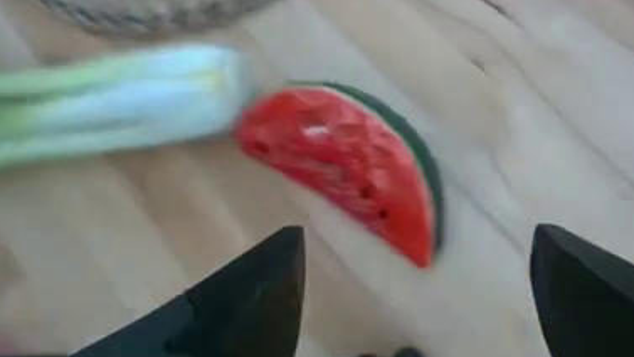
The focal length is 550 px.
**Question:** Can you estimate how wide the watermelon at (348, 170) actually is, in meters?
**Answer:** 0.064

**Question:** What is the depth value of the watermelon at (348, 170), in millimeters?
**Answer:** 309

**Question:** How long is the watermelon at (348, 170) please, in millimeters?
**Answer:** 124

